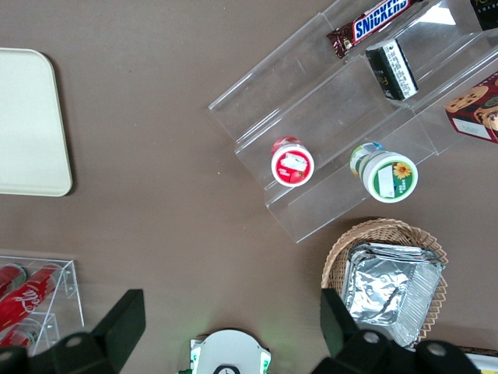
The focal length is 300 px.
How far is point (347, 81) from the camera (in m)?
0.49
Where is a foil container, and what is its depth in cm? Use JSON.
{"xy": [391, 280], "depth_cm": 55.8}
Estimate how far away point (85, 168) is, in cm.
57.8
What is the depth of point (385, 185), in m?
0.33
